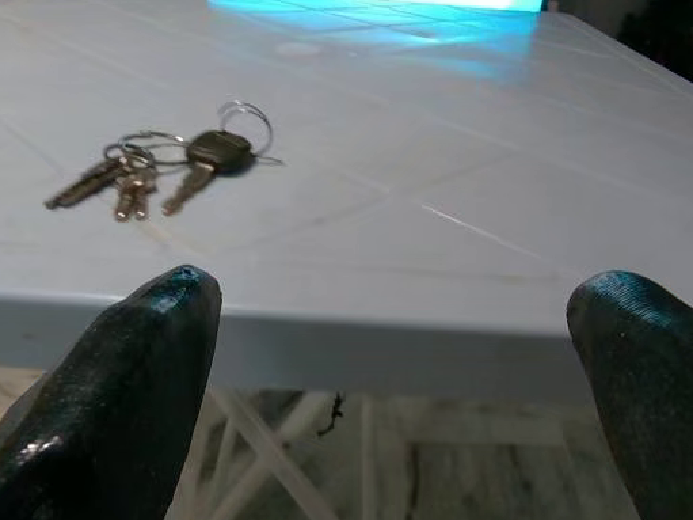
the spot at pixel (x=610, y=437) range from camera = 8.7 centimeters
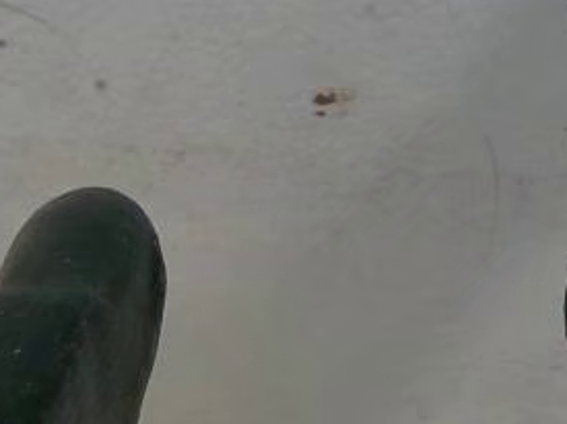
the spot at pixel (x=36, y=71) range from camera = 36.1 centimeters
